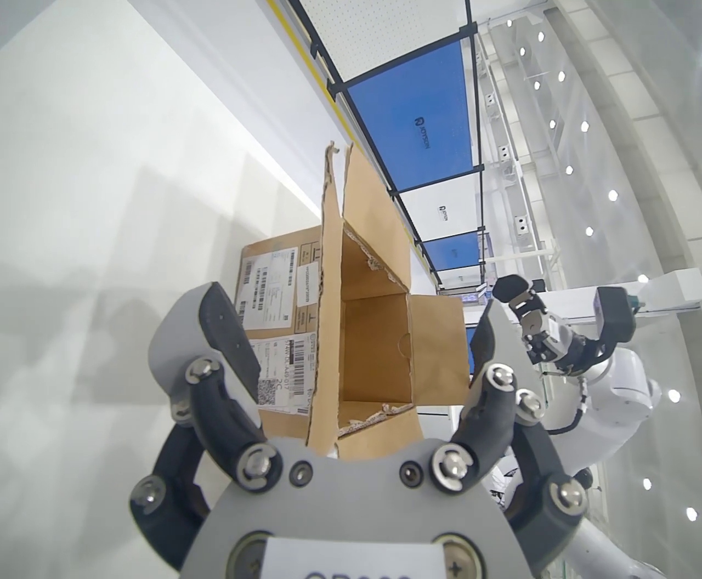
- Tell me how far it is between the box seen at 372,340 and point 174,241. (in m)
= 0.40
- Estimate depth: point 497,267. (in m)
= 5.75
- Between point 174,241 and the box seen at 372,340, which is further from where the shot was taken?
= box seen at 372,340
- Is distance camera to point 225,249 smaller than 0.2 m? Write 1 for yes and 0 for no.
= 0
